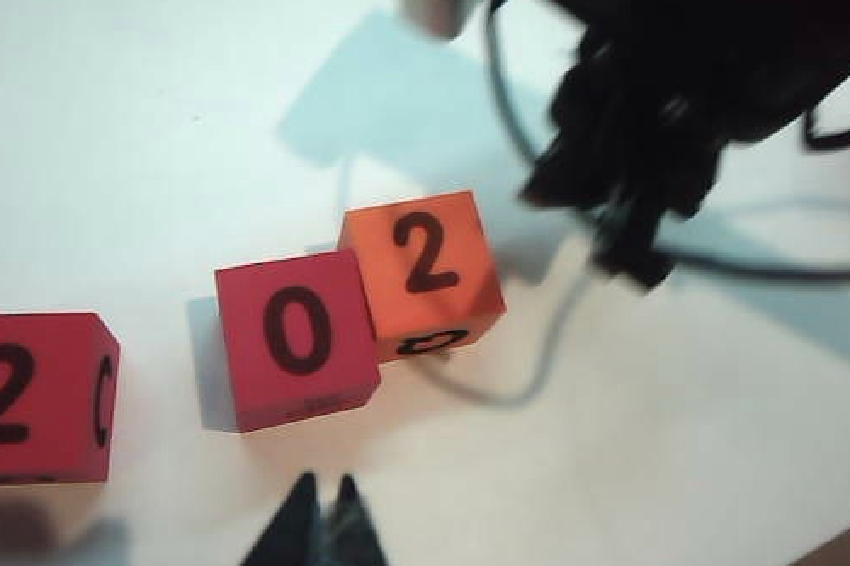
Q1. A sideways reach starts at the red block near (17, 388) and ends at the orange block near (422, 249). Which image direction is that, left or right?
A1. Right.

Q2. If this shot were printed on clear film and looked at from the back, would the red block near (17, 388) appear on the right or left of the orange block near (422, 249)?
A2. Right.

Q3. With y measured upward from the image's bottom edge, is the y of the orange block near (422, 249) less than the y of the red block near (17, 388)?
A3. No.

